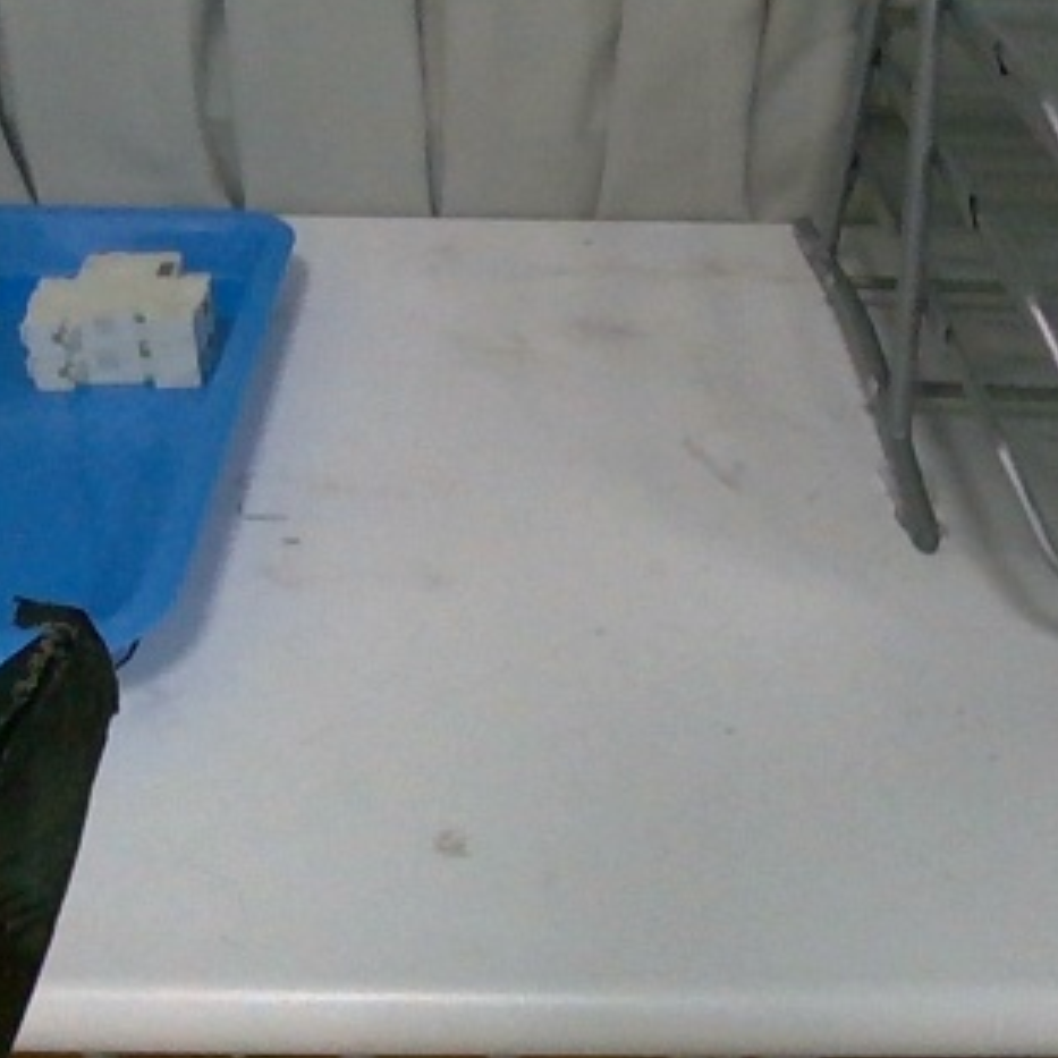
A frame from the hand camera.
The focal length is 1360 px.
gripper aperture needed for the white blocky component @ (124, 318)?
[a] 6 in
[b] 3 in
b
